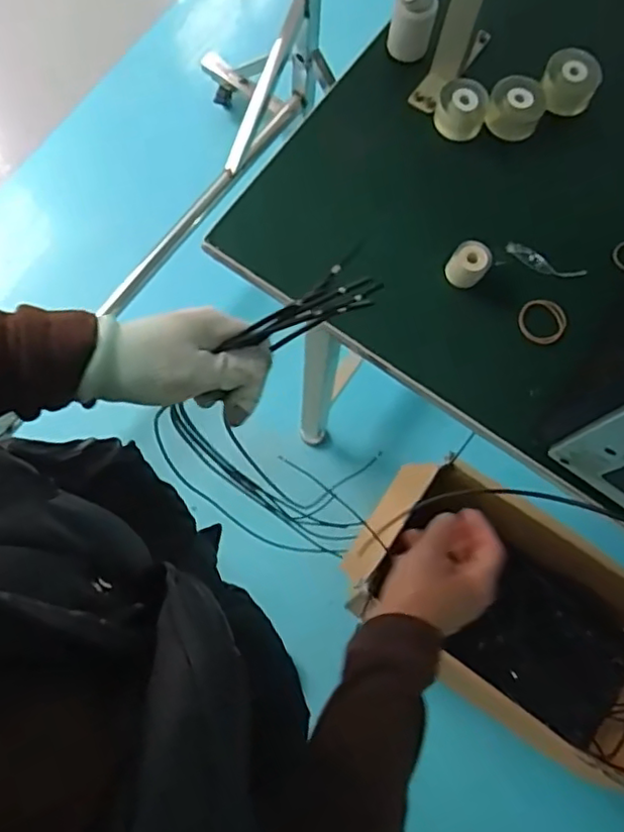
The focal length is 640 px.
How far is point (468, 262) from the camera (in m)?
0.592
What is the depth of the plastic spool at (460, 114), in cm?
65.9
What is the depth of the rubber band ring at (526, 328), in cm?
61.5
